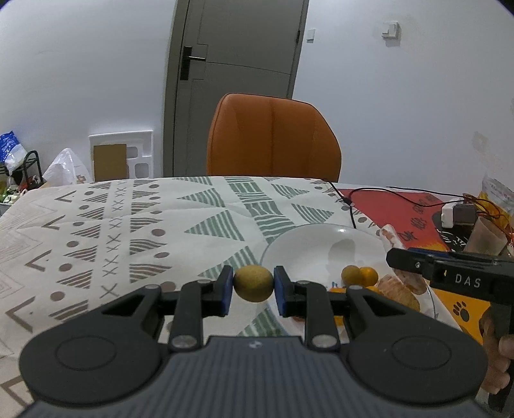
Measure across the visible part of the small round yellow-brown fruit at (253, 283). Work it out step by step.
Physical size ~ 2.1 cm
Edges: (253, 265), (253, 302)
Size in the image = 302 - 265 = 37 px
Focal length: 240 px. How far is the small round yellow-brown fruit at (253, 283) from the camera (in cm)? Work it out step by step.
Depth = focal length * physical size / size in the image = 240 * 2.1 / 37 = 13.6 cm
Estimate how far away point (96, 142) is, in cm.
129.5
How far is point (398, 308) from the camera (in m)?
0.071
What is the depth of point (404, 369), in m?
0.041
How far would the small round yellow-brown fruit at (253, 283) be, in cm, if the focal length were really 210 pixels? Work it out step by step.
Depth = focal length * physical size / size in the image = 210 * 2.1 / 37 = 11.9 cm
